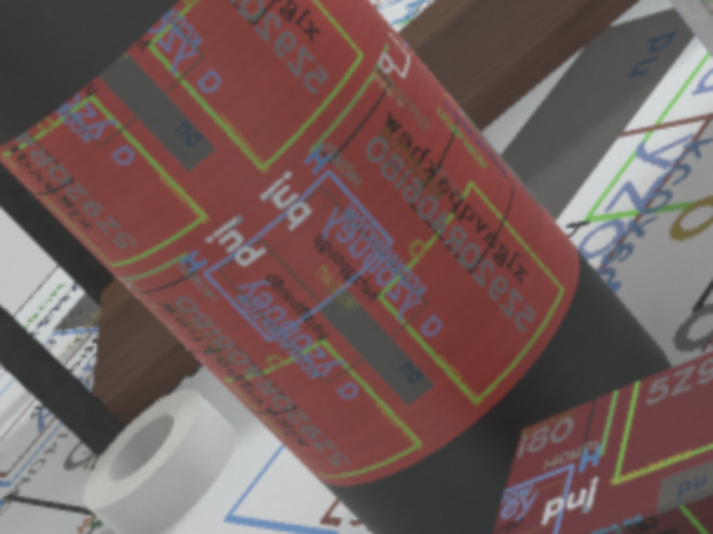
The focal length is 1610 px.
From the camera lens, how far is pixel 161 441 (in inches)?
23.11

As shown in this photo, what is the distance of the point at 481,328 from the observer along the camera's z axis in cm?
36.4

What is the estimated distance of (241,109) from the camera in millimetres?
338

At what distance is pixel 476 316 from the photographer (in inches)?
14.31

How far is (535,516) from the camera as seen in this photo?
0.322 m

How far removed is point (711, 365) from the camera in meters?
0.320

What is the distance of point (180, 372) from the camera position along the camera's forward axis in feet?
2.140
